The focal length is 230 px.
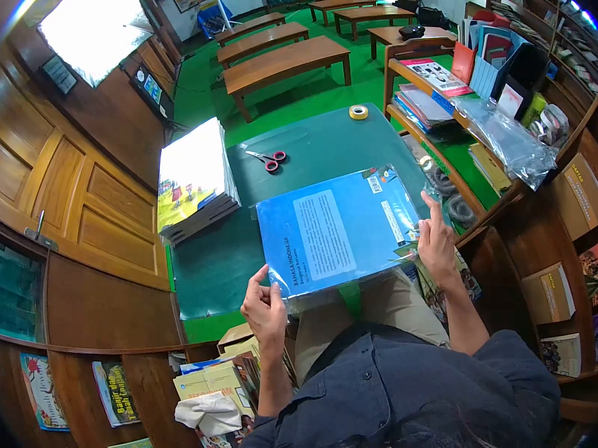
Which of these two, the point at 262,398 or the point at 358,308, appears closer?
the point at 262,398

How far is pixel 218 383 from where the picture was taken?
1.490 feet

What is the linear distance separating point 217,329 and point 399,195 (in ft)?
3.85

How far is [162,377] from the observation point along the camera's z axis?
57.9 centimetres

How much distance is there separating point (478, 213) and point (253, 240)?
0.82 meters

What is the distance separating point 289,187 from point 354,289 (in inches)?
14.16

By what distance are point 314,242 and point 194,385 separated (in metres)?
0.50

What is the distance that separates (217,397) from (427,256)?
1.875 ft

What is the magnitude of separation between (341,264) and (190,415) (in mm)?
554

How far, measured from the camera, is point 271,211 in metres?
0.46

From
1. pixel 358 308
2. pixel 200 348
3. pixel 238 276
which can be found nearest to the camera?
pixel 238 276

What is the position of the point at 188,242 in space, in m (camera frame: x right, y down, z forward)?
(-0.262, 0.043, 0.498)

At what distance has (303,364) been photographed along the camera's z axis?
1.639 feet

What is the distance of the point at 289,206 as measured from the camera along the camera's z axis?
18.14 inches

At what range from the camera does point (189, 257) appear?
0.48 meters

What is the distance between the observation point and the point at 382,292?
54.2 cm

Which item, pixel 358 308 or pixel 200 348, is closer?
pixel 358 308

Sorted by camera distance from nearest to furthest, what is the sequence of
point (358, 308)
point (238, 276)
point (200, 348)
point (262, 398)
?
point (262, 398)
point (238, 276)
point (358, 308)
point (200, 348)

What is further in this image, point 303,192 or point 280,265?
point 303,192

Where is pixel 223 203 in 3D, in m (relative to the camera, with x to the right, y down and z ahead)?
(-0.159, -0.043, 0.467)

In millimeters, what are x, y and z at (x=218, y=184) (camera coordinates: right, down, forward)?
(-169, -84, 458)

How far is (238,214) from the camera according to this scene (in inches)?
19.28

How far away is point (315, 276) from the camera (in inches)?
15.57
